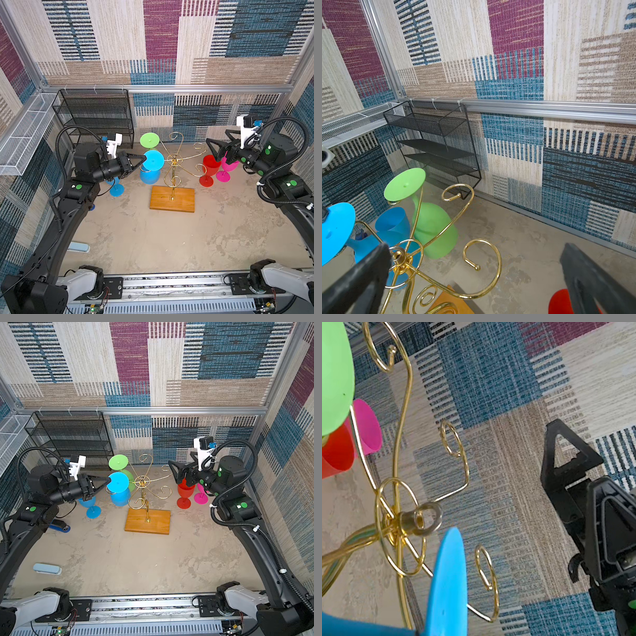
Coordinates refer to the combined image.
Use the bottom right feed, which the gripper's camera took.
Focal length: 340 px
Q: Straight-line distance, the surface at column 618, row 378 to the surface at column 341, row 627?
A: 75.5 centimeters
Q: Quick one: how much further out is the surface at column 474, row 492 than the surface at column 565, row 486?
A: 44.0 centimeters
Q: Identify whichever of the surface at column 618, row 378 and the surface at column 341, row 627 lies farther from the camera.
A: the surface at column 618, row 378
